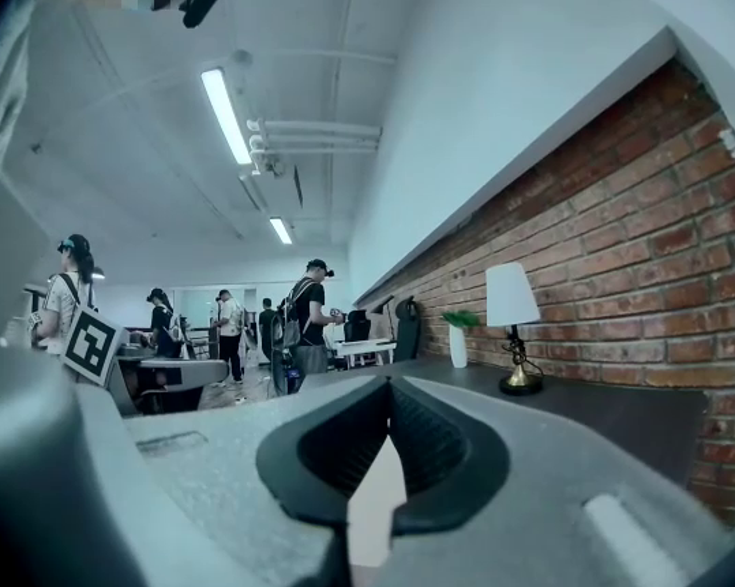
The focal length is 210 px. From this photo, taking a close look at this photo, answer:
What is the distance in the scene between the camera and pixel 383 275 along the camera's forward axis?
82.39 inches

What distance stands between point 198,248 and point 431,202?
6344 mm

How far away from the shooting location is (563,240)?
1.473 ft

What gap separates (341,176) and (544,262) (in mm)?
3120

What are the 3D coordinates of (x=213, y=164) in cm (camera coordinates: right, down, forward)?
(-240.0, -187.9, 241.8)

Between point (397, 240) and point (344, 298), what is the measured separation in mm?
4128

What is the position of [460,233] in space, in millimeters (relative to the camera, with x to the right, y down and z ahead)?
(485, -311, 983)

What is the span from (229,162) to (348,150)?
77.57 inches

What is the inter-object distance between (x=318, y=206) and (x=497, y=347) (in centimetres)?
403.7

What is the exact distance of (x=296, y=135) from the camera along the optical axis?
70.32 inches

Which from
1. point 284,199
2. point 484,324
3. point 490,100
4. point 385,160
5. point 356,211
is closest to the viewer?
point 490,100

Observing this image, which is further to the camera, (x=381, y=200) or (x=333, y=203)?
(x=333, y=203)

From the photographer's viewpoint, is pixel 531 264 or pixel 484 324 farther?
pixel 484 324

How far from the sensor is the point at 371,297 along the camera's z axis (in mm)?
3426

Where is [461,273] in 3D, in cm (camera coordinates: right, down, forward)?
(49.4, -10.2, 101.1)

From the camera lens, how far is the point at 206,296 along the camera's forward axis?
484.6 centimetres

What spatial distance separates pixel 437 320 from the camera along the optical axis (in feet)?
4.325

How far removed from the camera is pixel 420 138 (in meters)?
0.993

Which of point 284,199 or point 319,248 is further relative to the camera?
point 319,248

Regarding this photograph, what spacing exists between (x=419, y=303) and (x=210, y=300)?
5.627 meters

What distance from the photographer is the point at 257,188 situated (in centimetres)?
259.3

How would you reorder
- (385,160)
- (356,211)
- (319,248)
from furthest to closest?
(319,248) > (356,211) > (385,160)

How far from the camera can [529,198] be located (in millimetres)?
541
